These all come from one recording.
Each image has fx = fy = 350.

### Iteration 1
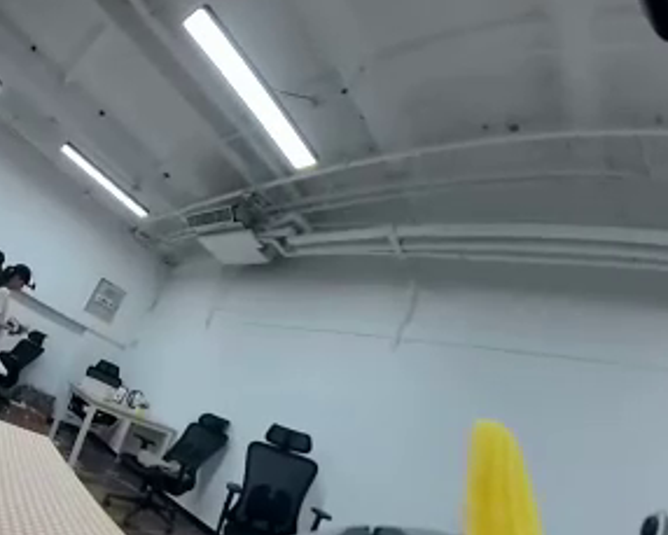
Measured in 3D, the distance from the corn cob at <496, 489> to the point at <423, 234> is 2.4 metres.
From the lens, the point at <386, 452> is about 2.2 metres away.

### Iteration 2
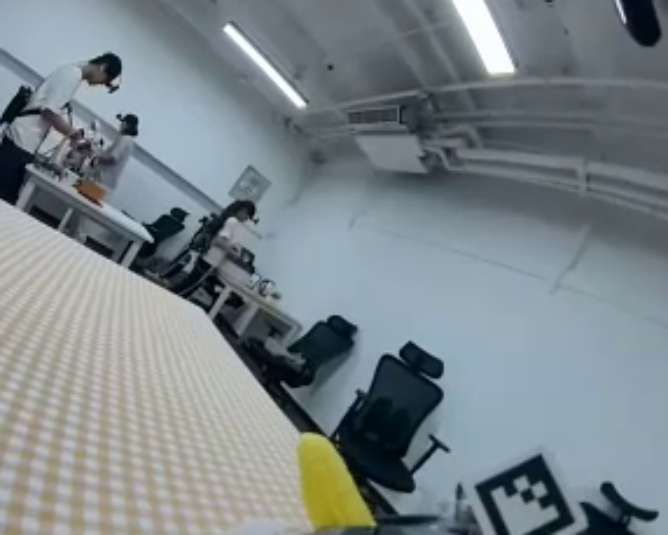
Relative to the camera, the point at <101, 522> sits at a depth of 0.2 metres.
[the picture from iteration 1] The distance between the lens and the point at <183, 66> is 2.9 metres.
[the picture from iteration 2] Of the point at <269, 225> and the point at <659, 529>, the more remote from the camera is the point at <269, 225>.
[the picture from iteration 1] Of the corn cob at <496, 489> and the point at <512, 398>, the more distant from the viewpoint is the point at <512, 398>.
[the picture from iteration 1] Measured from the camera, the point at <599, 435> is 1.6 metres away.
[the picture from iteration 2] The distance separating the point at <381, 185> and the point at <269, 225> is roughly 2.0 metres.
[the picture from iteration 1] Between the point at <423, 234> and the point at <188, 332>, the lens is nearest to the point at <423, 234>.
